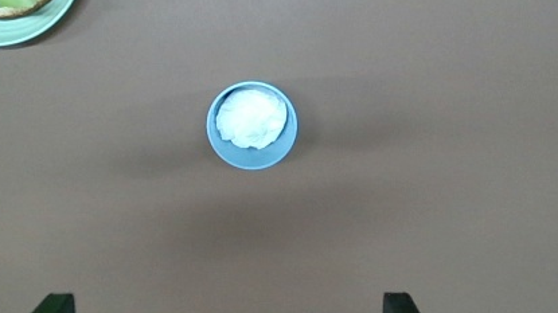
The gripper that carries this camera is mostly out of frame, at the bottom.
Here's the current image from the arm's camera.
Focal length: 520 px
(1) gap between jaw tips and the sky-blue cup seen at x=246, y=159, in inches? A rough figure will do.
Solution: It's 14 inches.
